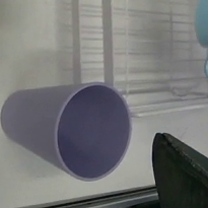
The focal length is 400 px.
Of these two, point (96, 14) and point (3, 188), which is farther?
point (96, 14)

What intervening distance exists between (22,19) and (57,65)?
7.0cm

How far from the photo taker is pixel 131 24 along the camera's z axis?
55.7 centimetres

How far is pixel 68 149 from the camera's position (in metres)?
0.403

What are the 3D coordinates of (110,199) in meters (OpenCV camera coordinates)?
(0.007, 0.130, 0.550)

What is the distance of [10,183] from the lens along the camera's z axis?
1.455 feet

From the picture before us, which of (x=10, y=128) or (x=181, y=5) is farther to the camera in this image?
(x=181, y=5)

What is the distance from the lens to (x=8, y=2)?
0.425m

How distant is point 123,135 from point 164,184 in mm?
244

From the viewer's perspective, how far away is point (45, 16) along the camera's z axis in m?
0.459

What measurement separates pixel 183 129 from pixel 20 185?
0.303 m

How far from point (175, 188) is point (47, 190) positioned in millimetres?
376

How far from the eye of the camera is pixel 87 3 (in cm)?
50.1

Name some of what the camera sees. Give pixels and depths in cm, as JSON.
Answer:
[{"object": "lavender cup", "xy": [76, 130], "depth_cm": 40.5}]

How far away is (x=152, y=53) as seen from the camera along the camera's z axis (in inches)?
23.25

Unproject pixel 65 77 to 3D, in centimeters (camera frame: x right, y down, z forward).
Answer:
(-4.8, -3.2, 48.6)

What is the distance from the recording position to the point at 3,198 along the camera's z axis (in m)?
0.439

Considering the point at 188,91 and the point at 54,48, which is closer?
the point at 54,48
